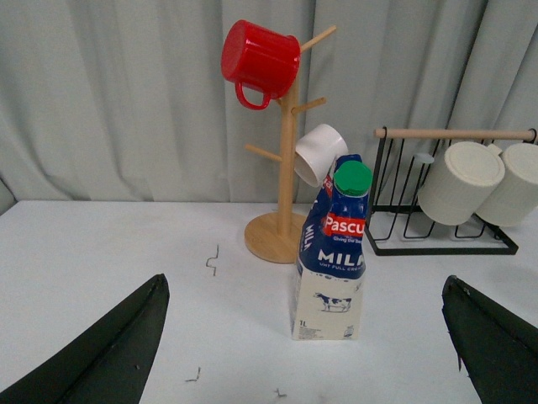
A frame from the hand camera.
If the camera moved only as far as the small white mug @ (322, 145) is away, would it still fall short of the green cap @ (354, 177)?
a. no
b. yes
a
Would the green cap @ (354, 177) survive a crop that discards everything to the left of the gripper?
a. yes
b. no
a
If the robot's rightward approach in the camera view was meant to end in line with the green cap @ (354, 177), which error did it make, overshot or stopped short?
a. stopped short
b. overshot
a
